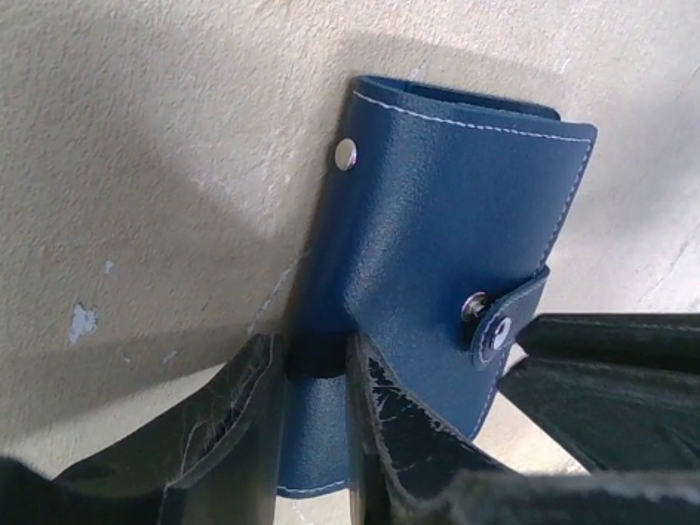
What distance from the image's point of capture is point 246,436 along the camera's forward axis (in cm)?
9.0

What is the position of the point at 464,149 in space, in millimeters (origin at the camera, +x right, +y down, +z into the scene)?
(25, -25, 140)

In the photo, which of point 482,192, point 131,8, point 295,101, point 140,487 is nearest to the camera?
point 140,487

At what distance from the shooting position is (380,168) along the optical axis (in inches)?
5.21

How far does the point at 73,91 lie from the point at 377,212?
0.209 ft

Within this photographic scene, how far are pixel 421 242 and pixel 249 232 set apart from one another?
40 millimetres

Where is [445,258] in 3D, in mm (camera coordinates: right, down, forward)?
(23, -1, 155)

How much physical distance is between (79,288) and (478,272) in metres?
0.10

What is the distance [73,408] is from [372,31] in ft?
0.33

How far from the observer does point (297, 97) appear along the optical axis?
0.13m

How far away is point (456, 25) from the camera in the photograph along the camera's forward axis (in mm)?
144

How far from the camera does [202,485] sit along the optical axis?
65mm

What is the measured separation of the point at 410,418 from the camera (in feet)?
0.30

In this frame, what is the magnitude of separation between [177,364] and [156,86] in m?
0.06

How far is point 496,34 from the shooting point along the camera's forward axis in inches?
6.00

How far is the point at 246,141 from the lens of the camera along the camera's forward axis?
126 mm

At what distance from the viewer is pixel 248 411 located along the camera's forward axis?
95 mm

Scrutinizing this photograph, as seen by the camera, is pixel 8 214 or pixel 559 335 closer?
pixel 8 214

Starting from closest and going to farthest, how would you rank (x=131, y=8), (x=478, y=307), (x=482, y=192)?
1. (x=131, y=8)
2. (x=482, y=192)
3. (x=478, y=307)

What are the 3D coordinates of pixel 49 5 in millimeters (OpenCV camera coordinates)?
(-45, -39, 94)

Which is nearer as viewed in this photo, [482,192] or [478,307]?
[482,192]

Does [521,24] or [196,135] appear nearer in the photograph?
[196,135]

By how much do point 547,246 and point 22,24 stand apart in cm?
13.9
